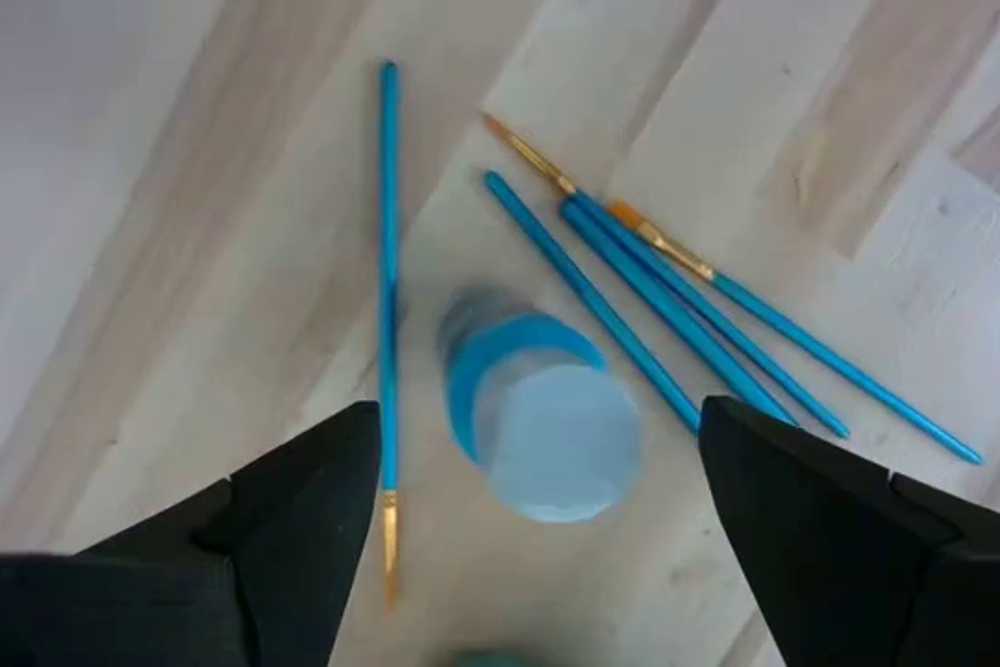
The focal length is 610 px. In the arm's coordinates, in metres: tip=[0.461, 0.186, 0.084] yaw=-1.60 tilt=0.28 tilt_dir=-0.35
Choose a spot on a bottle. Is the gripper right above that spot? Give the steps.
Bottle: pixel (545, 417)
Spot straight below the gripper: (557, 431)
Error right in the image ≈ -0.004 m
Error up in the image ≈ 0.006 m
Image right, in the arm's axes = (cos(yaw), sin(yaw)) = (cos(-1.60), sin(-1.60)) = (-0.029, -1.000)
Image up, in the arm's axes = (-sin(yaw), cos(yaw)) = (1.000, -0.029)
Move = error right × image right + error up × image up = -0.004 × (-0.029, -1.000) + 0.006 × (1.000, -0.029) = (0.006, 0.004) m
New position = tip + move = (0.461, 0.186) + (0.006, 0.004) = (0.467, 0.190) m
Distance to move = √(0.006² + 0.004²) = 0.007 m
Lined up (within 0.02 m)? 0.007 < 0.02, so yes
